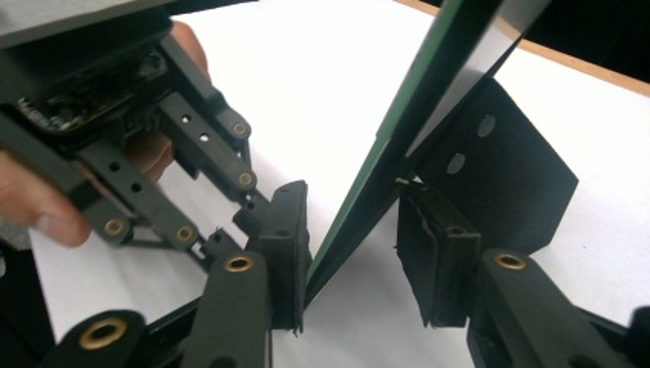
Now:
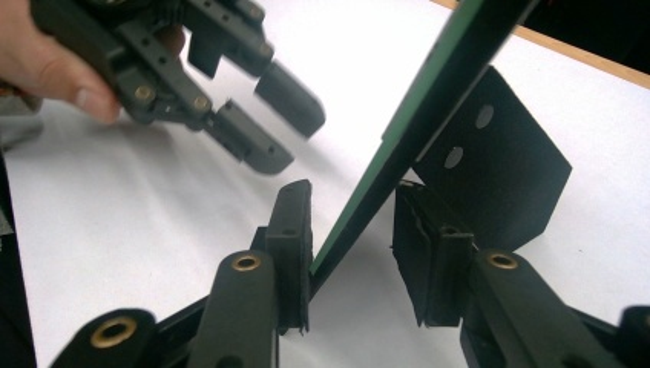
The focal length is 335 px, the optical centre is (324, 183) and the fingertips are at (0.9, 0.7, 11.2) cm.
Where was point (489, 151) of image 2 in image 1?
[492, 159]
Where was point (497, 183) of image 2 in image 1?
[500, 187]
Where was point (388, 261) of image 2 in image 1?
[392, 265]
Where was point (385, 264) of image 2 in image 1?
[388, 268]
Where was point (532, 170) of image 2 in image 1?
[537, 180]
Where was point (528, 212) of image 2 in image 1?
[533, 221]
